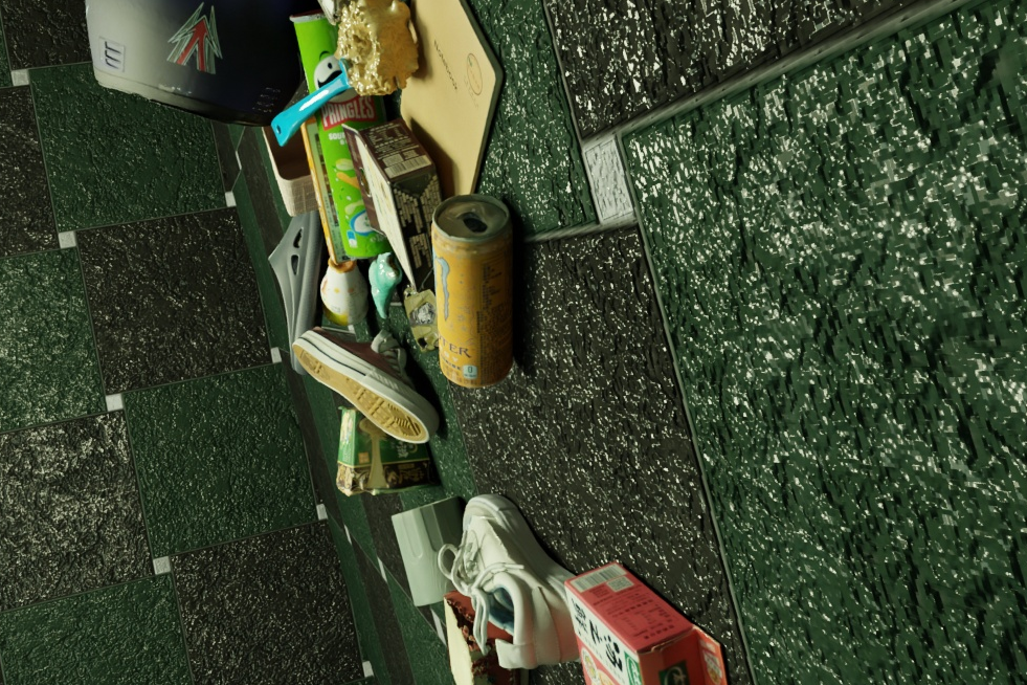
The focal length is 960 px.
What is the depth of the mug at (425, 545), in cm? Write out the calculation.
Edge pixels: (428, 504), (428, 605)
Actual span across the view ≈ 11.7 cm
Apparent span = 605 − 504 = 101 px
Distance from the camera = focal length × actual span / apparent span = 960 × 11.7 / 101 = 111.2 cm
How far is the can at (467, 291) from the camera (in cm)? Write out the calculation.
Edge pixels: (471, 194), (473, 388)
Actual span across the view ≈ 14.4 cm
Apparent span = √((473 − 471)² + (388 − 194)²) = 194 px
Distance from the camera = focal length × actual span / apparent span = 960 × 14.4 / 194 = 71.3 cm
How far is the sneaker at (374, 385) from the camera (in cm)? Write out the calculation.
Edge pixels: (302, 334), (434, 434)
Actual span across the view ≈ 19.8 cm
Apparent span = √((434 − 302)² + (434 − 334)²) = 166 px
Distance from the camera = focal length × actual span / apparent span = 960 × 19.8 / 166 = 114.5 cm
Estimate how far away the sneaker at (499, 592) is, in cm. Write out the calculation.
Edge pixels: (474, 496), (560, 663)
Actual span across the view ≈ 16.2 cm
Apparent span = √((560 − 474)² + (663 − 496)²) = 188 px
Distance from the camera = focal length × actual span / apparent span = 960 × 16.2 / 188 = 82.7 cm
